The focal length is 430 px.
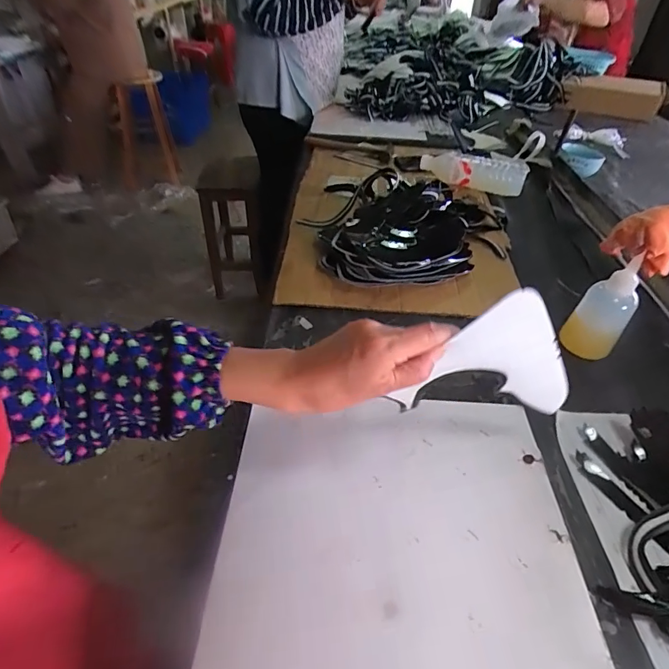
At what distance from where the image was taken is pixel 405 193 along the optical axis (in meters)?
0.81

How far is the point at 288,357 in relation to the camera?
13.55 inches

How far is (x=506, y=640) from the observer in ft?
1.12

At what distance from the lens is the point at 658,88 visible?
5.084ft

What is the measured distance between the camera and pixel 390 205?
0.80 metres

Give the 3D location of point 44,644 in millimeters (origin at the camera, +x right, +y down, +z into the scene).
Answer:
(-196, 210, 292)

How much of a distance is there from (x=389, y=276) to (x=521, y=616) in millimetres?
447

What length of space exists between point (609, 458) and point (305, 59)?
56.83 inches

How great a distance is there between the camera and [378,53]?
2.40m

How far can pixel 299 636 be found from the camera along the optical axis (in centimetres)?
36.2

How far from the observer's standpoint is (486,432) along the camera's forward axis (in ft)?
1.60

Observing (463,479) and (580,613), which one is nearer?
(580,613)

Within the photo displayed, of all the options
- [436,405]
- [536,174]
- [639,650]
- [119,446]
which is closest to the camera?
[639,650]

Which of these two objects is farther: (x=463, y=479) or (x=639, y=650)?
(x=463, y=479)

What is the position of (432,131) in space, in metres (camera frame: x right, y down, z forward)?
(0.310, -0.642, 1.364)

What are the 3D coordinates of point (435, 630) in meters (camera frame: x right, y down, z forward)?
(0.082, 0.241, 0.352)

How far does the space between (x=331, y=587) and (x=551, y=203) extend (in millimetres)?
871

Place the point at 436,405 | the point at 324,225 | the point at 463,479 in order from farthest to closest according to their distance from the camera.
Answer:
the point at 324,225
the point at 436,405
the point at 463,479

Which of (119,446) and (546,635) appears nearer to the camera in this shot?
(546,635)

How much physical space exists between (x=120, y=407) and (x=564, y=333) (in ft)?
1.85

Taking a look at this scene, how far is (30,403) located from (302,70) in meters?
1.45

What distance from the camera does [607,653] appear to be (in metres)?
0.34

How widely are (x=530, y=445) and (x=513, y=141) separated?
1.16m
